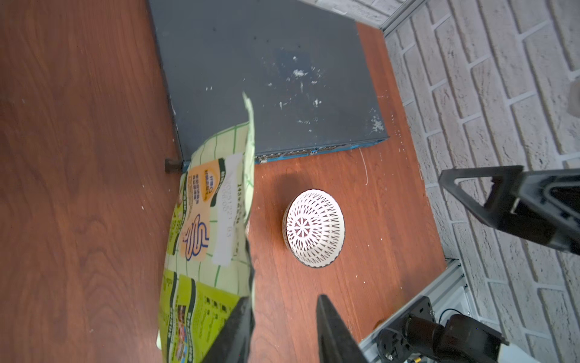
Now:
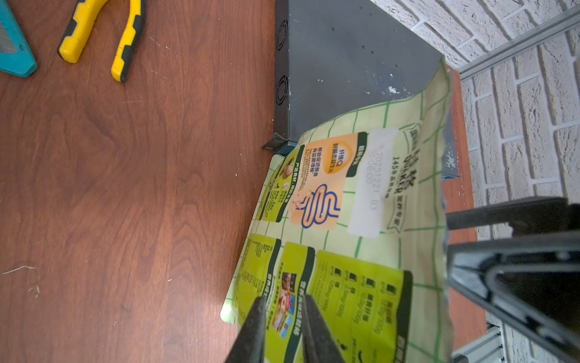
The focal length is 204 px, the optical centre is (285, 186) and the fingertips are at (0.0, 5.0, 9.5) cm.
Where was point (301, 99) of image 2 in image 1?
[189, 115]
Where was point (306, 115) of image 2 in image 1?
[199, 129]
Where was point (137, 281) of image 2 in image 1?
[53, 343]
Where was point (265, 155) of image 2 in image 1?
[171, 178]
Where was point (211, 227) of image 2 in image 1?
[126, 267]
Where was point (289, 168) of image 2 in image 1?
[180, 196]
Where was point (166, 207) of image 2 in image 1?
[68, 263]
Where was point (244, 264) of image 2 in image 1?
[160, 297]
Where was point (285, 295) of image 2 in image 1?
[181, 326]
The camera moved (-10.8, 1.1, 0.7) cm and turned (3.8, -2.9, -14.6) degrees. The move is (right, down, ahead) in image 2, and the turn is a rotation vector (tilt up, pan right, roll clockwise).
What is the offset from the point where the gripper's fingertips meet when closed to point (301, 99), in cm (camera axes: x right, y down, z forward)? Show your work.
Match in image 1: (189, 115)
Lens distortion: small
With the camera's turn undone = (189, 115) rotated by (-3.8, 2.9, 14.6) degrees = (222, 111)
Disparity in x = 222 − 301 = -79 px
Pixels from centre = 222 − 285 = -63 px
Depth = (focal length × move right − pixels from centre × move ahead) / disparity = (204 × (-10.8) − (-63) × 0.7) / (-79) = (-2203.2 − (-44.1)) / (-79) = -2159.1 / (-79) = 27.3 cm
Right of the camera ≈ 2.1 cm
Down from the camera ≈ -11.0 cm
From the fingertips = (right, down, depth) − fingertips = (2.1, -11.0, 27.3) − (0.0, 5.0, 9.5) = (2.1, -16.0, 17.8) cm
Between the fingers? no
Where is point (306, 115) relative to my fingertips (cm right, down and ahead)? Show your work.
Match in image 1: (199, 129)
Lens distortion: small
With the camera's turn undone = (199, 129) rotated by (-3.8, 2.9, 14.6) degrees = (227, 126)
Disparity in x = 227 − 306 = -79 px
Pixels from centre = 227 − 285 = -58 px
Depth = (focal length × move right − pixels from centre × move ahead) / disparity = (204 × (-10.8) − (-58) × 0.7) / (-79) = (-2203.2 − (-40.6)) / (-79) = -2162.6 / (-79) = 27.4 cm
Right of the camera ≈ 2.8 cm
Down from the camera ≈ -9.0 cm
From the fingertips = (right, down, depth) − fingertips = (2.8, -9.0, 27.4) − (0.0, 5.0, 9.5) = (2.8, -14.0, 17.9) cm
Between the fingers? no
